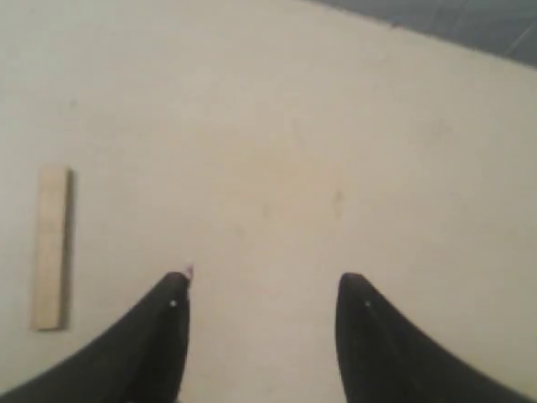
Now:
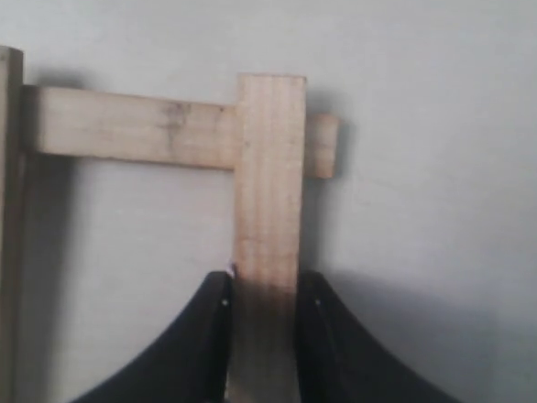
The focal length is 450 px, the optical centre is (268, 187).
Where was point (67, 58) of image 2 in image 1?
out of view
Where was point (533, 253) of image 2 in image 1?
[38, 287]
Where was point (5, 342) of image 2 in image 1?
out of view
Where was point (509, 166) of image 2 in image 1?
[41, 250]
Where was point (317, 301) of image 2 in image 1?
on the gripper
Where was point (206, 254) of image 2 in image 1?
out of view
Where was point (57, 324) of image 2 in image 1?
out of view
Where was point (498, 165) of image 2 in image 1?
[36, 249]
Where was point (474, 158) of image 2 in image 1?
[27, 244]
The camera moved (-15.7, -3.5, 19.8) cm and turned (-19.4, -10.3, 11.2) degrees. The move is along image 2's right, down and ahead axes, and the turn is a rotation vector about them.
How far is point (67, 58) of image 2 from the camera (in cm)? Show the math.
In image 1: out of view, so can't triangulate
Depth ~ 12.6 cm
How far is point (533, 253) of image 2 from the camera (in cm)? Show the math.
In image 1: (38, 287)
Lens distortion: small
Without the rotation = (38, 287) rotated by (19.4, 10.3, -11.2) degrees = (144, 163)
Shift in x = 144 - 533 = -389 px
Pixels from centre = 144 - 268 = -124 px
Depth = (focal length * move right - pixels from centre * move ahead) / shift = (450 * (-15.7) - (-124) * 19.8) / (-389) = (-7065 - (-2455.2)) / (-389) = -4609.8 / (-389) = 11.9 cm
